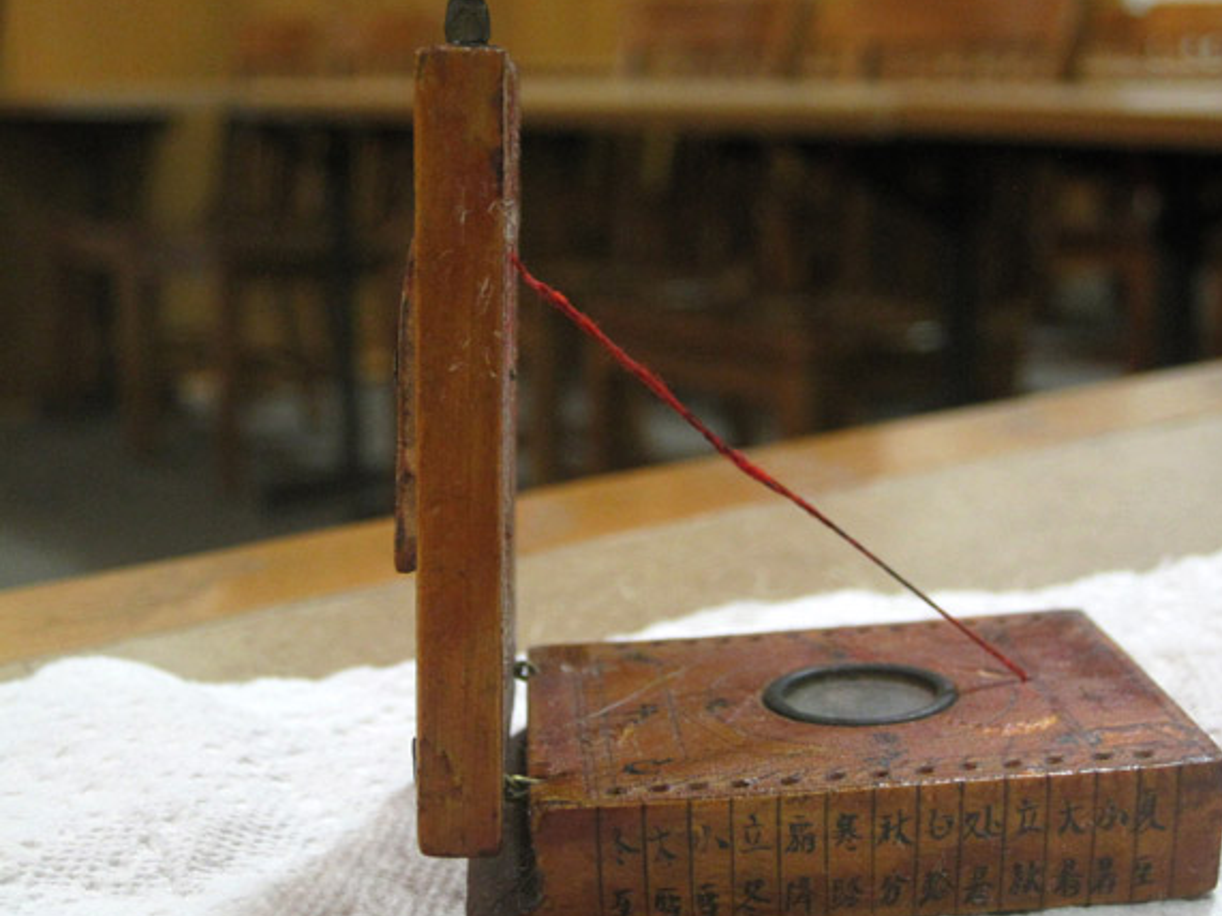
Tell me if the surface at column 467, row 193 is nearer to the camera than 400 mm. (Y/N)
Y
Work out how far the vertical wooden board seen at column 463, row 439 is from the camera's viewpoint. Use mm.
320
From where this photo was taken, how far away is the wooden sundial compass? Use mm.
341
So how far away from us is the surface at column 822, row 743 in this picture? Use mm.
336
